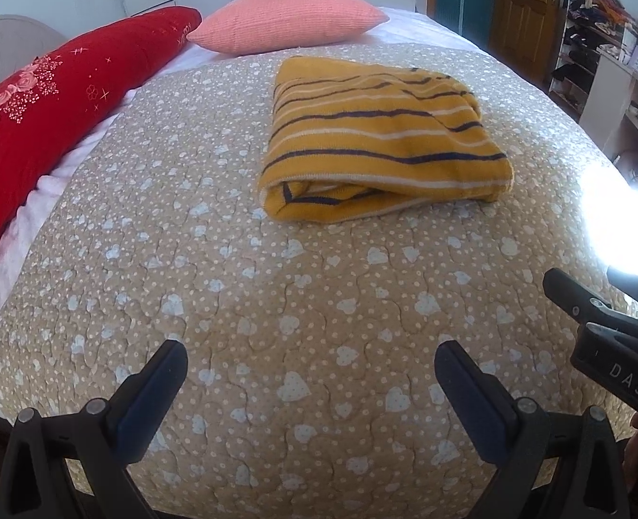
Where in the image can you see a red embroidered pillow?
[29, 118]

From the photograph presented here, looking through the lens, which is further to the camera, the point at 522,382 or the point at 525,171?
the point at 525,171

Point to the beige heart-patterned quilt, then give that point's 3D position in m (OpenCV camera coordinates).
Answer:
[266,299], at (-0.033, 0.025, 0.185)

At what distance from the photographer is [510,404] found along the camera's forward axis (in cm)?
6.4

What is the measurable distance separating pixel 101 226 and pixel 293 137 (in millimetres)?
220

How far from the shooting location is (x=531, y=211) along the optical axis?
21.8 cm

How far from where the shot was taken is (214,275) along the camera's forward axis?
0.656ft

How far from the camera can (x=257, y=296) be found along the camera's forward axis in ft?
0.614

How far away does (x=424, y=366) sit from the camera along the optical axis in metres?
0.156

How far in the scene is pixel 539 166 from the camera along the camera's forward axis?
255 mm

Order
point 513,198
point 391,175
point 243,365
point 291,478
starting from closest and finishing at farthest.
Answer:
point 291,478 < point 243,365 < point 391,175 < point 513,198

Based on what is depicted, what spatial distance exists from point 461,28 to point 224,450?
347.5 centimetres

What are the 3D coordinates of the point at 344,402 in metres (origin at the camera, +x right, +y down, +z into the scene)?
(0.014, 0.079, 0.147)

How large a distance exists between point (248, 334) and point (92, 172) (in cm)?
34.6

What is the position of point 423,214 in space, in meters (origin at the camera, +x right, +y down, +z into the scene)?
(0.082, -0.036, 0.219)

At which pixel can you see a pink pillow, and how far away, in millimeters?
(286, 23), 448 millimeters

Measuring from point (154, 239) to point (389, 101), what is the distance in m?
0.230

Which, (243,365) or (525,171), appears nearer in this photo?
(243,365)

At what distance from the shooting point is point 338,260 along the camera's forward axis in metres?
0.198

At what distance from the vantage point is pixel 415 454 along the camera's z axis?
13.1 cm
